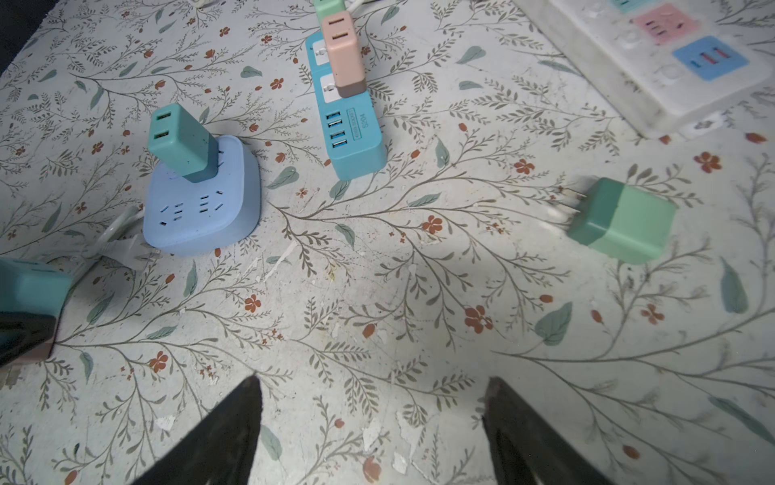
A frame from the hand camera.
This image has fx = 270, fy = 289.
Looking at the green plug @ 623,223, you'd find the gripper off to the left in this shot.
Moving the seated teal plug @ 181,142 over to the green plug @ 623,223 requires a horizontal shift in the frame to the right.
